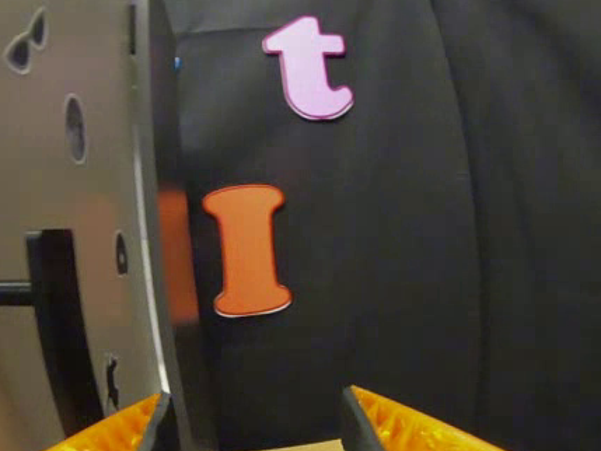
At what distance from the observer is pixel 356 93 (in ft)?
2.816

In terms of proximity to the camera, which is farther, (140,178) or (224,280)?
(224,280)

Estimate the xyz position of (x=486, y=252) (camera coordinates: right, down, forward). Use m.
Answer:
(0.406, 0.072, 0.916)

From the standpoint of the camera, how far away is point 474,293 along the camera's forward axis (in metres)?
0.879

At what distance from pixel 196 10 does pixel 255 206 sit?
47.5 centimetres

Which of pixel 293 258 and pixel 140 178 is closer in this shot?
pixel 140 178

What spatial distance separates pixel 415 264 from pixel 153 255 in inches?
23.65

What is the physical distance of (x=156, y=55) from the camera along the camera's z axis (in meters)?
0.438

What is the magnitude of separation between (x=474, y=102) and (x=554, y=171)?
0.865 ft

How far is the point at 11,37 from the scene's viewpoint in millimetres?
157

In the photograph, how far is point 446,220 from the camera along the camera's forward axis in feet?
2.872

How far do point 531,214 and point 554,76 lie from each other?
1.042 ft

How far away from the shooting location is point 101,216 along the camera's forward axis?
28.8 cm

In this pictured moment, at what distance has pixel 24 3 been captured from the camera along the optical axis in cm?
16.5

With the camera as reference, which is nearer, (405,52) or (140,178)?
(140,178)

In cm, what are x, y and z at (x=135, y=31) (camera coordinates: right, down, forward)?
(-16.7, -22.6, 39.8)

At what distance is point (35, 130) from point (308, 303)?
695 mm

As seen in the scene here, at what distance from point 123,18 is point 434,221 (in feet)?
2.304

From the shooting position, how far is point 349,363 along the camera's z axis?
0.840 m

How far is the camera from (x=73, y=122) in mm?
244

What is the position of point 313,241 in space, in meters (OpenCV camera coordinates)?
(0.024, 0.034, 0.835)
